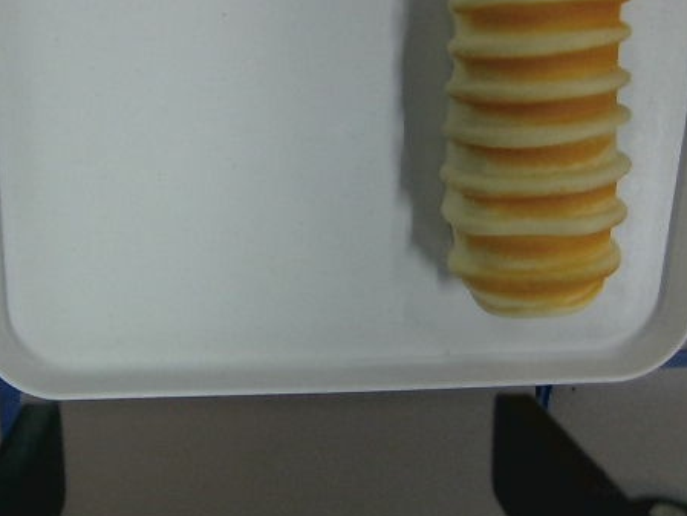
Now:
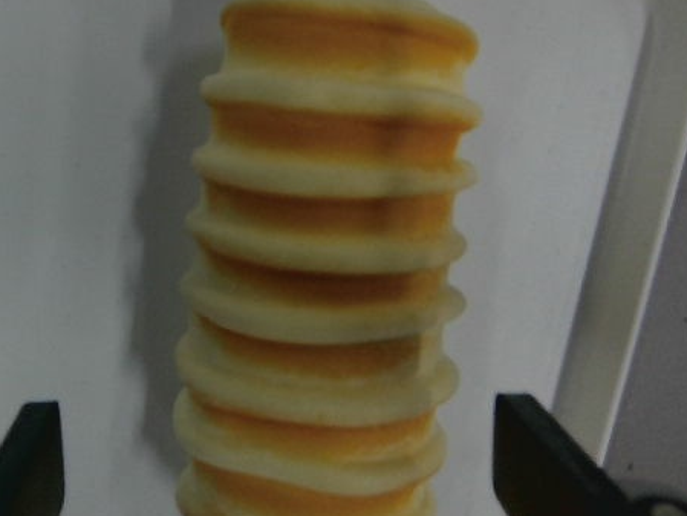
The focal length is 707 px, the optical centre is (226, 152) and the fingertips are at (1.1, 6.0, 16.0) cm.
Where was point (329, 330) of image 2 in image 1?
[560, 135]
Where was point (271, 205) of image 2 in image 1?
[519, 65]
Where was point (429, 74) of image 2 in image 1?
out of view
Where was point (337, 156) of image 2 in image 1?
[559, 28]
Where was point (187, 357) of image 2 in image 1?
[457, 175]
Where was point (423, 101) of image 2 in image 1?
out of view
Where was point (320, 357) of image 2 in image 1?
[555, 153]
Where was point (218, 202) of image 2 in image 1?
[476, 71]
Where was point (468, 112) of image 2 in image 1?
out of view
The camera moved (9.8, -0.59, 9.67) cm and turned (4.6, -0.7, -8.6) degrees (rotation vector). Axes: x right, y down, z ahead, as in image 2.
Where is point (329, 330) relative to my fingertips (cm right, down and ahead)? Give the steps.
Match in image 1: (560, 135)
Lens distortion: small
Corrected for the turn = (560, 135) rotated by (-4.6, 0.7, 8.6) degrees = (567, 243)
Disparity in x = 567 - 329 = 238 px
Pixels from centre = 567 - 226 = 341 px
Depth = (focal length · move right - pixels from centre · move ahead) / disparity = (707 · 9.8 - 341 · 9.67) / 238 = (6928.6 - 3297.47) / 238 = 3631.13 / 238 = 15.3 cm
Right of the camera = (x - centre x) · depth / focal length = (329 - 226) · 15.3 / 707 = 2.2 cm
Down from the camera = (y - centre y) · depth / focal length = (330 - 152) · 15.3 / 707 = 3.9 cm
From the fingertips = (right, down, depth) - fingertips = (2.2, 3.9, 15.3) - (1.1, 6.0, 16.0) = (1.1, -2.1, -0.7) cm
Between the fingers? no
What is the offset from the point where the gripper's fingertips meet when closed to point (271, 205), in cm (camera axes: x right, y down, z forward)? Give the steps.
Match in image 1: (519, 65)
Lens distortion: small
Corrected for the turn = (519, 65) rotated by (-4.6, 0.7, 8.6) degrees = (533, 167)
Disparity in x = 533 - 271 = 262 px
Pixels from centre = 533 - 226 = 307 px
Depth = (focal length · move right - pixels from centre · move ahead) / disparity = (707 · 9.8 - 307 · 9.67) / 262 = (6928.6 - 2968.69) / 262 = 3959.91 / 262 = 15.1 cm
Right of the camera = (x - centre x) · depth / focal length = (271 - 226) · 15.1 / 707 = 1.0 cm
Down from the camera = (y - centre y) · depth / focal length = (205 - 152) · 15.1 / 707 = 1.1 cm
From the fingertips = (right, down, depth) - fingertips = (1.0, 1.1, 15.1) - (1.1, 6.0, 16.0) = (-0.1, -4.9, -0.9) cm
Between the fingers? no
